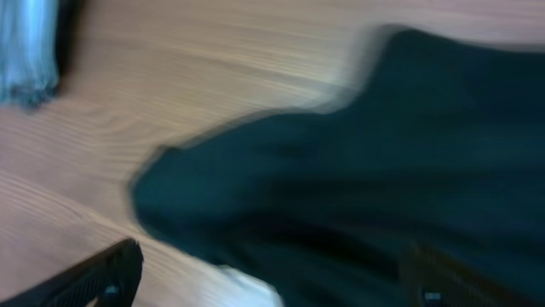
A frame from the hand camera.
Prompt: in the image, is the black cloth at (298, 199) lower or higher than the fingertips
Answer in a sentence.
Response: In the image, the black cloth at (298, 199) appears higher than the fingertips.

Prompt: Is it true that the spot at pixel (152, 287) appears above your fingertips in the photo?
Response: No.

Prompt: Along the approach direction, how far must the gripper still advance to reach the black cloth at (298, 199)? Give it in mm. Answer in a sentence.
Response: Along the tool axis, the black cloth sits beyond the tool tip by 164mm.

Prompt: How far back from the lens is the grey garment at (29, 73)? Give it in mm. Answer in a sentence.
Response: The range from the camera to the grey garment at (29, 73) is 300mm.

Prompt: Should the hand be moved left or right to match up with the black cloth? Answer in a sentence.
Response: In the photo, the black cloth is found to the right of the gripper.

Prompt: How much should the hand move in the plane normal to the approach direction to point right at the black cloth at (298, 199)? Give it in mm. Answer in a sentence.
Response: The in-plane displacement from the gripper axis to the black cloth at (298, 199) amounts to 28mm right and 89mm down.

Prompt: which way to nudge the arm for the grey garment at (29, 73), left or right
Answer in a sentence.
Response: To bring the tool in line with the grey garment at (29, 73), nudge it left.

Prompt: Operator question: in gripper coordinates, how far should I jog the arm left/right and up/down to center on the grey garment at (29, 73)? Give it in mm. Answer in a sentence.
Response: In the gripper's frame, pointing the fingers straight at the grey garment at (29, 73) calls for a shift of 266mm left and 25mm up.

